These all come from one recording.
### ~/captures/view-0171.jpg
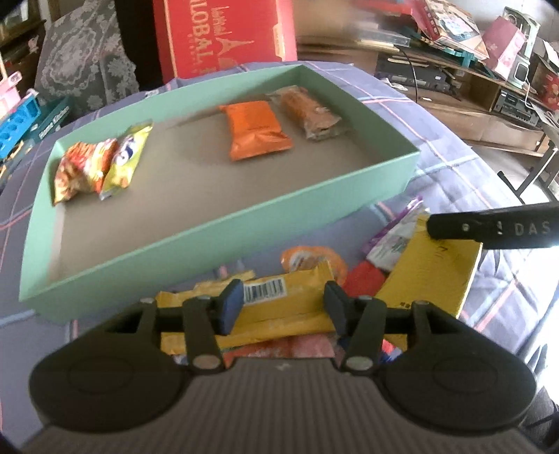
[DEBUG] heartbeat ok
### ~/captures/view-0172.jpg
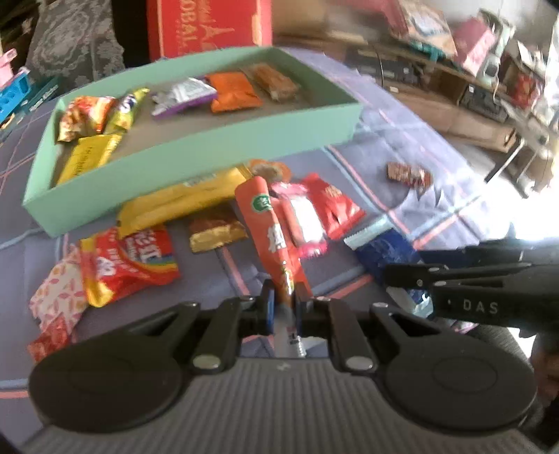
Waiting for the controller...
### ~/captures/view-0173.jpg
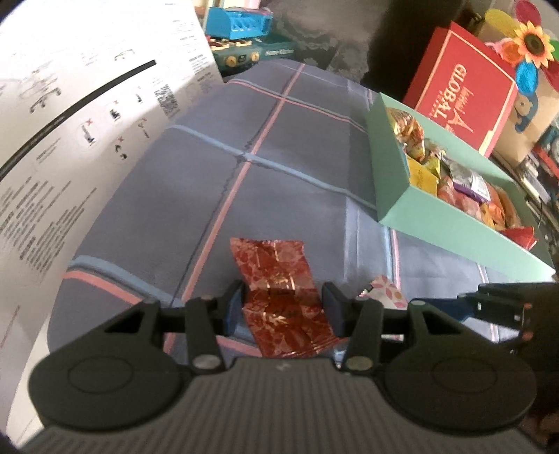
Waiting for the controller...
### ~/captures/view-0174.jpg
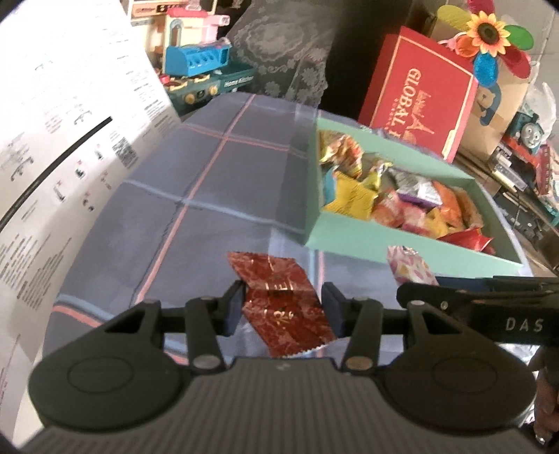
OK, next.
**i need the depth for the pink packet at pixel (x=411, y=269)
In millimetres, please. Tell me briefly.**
174 mm or so.

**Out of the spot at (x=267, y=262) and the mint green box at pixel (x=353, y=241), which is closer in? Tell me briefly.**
Should be the spot at (x=267, y=262).

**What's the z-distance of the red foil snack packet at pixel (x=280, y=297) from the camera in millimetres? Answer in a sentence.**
Its depth is about 142 mm.

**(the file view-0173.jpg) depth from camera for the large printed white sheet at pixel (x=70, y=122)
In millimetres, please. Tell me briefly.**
Estimated at 183 mm.

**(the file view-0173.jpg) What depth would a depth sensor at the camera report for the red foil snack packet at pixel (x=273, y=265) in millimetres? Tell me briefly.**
Roughly 152 mm.

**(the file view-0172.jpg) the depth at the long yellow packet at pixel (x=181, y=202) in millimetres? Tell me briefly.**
Roughly 207 mm from the viewpoint.

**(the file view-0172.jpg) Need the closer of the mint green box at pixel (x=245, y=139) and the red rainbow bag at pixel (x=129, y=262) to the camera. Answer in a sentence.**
The red rainbow bag is in front.

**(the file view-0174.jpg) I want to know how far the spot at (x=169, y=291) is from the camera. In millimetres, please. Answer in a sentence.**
That's 216 mm.

